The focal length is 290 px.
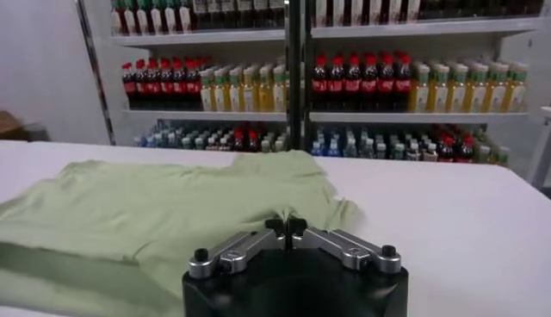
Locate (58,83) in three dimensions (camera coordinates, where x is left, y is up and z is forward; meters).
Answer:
(1.756, 0.619, 2.252)

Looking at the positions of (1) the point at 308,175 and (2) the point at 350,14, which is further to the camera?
(2) the point at 350,14

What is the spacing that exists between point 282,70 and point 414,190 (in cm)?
99.6

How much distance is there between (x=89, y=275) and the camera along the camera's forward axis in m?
0.326

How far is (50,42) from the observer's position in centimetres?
212.2

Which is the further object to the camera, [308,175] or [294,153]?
[294,153]

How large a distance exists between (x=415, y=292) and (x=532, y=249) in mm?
178

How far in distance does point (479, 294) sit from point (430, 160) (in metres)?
1.102

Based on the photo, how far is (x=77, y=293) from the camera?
30.8cm

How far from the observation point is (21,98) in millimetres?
2376

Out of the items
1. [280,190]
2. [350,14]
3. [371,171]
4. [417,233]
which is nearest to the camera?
[417,233]

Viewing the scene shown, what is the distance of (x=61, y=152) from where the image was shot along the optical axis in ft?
2.309

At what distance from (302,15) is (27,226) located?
3.551 feet

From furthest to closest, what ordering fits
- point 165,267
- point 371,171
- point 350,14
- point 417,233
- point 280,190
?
point 350,14
point 371,171
point 280,190
point 417,233
point 165,267

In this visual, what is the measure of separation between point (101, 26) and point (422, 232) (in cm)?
184.6

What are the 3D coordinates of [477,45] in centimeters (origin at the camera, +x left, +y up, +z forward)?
(-97.6, 57.2, 138.9)

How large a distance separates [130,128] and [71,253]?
1481mm

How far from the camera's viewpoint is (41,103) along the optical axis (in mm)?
2357

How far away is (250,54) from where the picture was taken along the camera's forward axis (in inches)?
62.16

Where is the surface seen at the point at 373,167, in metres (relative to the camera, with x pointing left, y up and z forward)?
(-0.189, -0.011, 0.571)

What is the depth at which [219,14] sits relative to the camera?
1288 mm

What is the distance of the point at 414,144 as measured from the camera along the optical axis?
129.2cm

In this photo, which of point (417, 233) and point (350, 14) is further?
point (350, 14)
